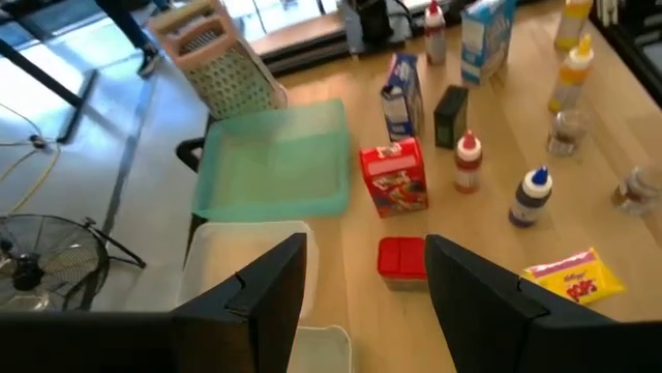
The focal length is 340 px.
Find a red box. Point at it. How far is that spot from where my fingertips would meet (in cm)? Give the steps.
Where the fingertips would meet: pixel (365, 248), depth ≈ 11.0 cm
Red box: pixel (391, 164), depth ≈ 39.7 cm
Ahead = object depth - fingertip depth = 39.7 - 11.0 = 28.7 cm
Right of the fingertips ≈ 5.8 cm
Down from the fingertips ≈ -5.0 cm
Total distance = √(ahead² + right² + down²) = √(28.7² + 5.8² + (-5.0)²) = 29.7 cm
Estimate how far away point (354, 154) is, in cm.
57.4
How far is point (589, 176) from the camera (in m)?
0.445
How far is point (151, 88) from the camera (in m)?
2.500
